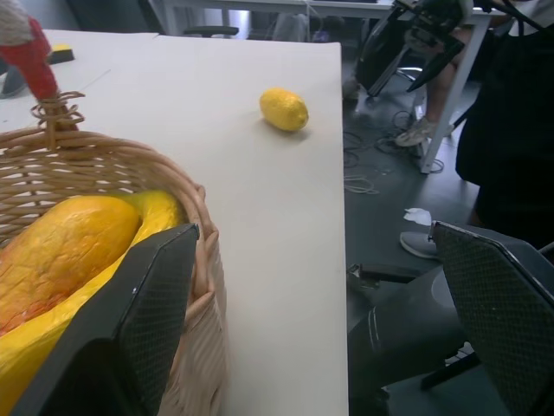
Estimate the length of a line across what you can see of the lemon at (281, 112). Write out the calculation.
True span ≈ 4.5 cm
Endpoints: (275, 126), (292, 92)
Span in pixels = √((292 - 275)² + (126 - 92)²) = 38 px
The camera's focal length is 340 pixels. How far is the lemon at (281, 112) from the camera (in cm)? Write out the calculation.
Depth = focal length · true span / span in pixels = 340 · 4.5 / 38 = 40.3 cm
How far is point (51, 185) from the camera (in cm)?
22.1
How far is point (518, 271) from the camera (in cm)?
6.8
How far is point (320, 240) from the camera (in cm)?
29.3
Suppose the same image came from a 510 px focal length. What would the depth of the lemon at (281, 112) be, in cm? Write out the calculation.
Depth = focal length · true span / span in pixels = 510 · 4.5 / 38 = 60.4 cm
